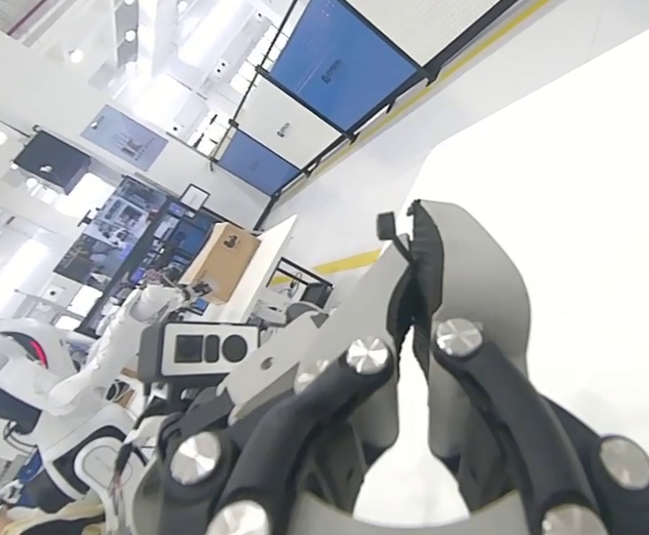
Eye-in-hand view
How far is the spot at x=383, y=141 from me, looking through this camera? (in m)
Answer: Roughly 3.271 m.
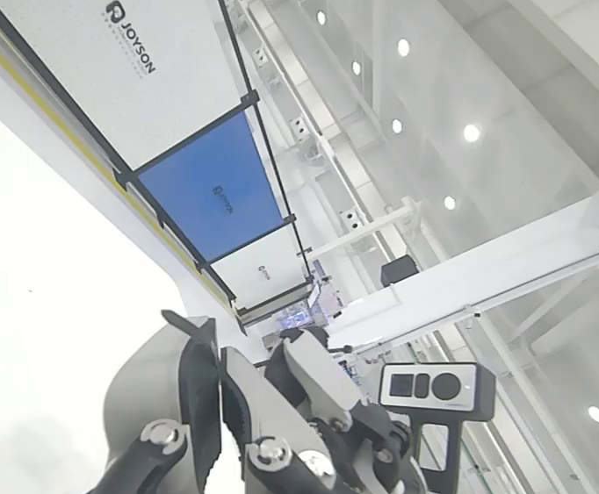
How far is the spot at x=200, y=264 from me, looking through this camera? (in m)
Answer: Roughly 3.553 m.
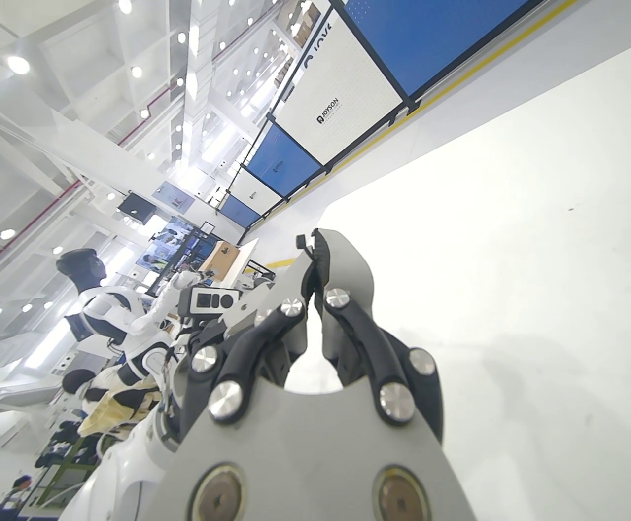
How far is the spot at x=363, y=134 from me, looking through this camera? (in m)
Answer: Roughly 2.609 m.
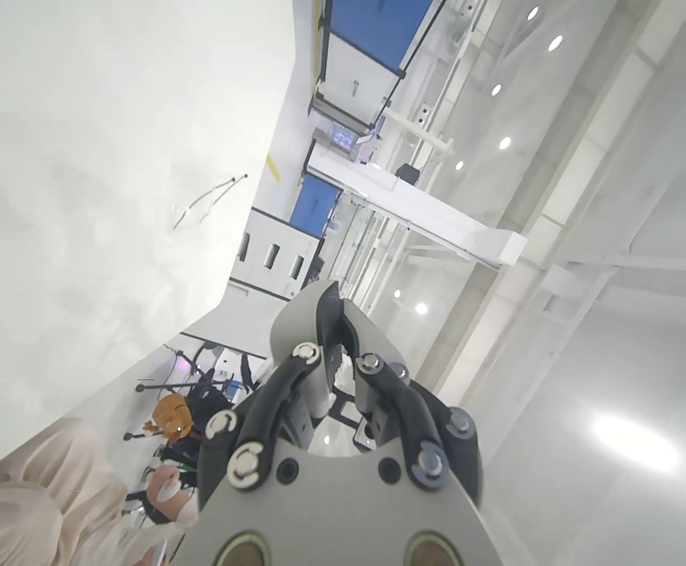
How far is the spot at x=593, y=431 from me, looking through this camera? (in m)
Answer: Roughly 2.642 m.
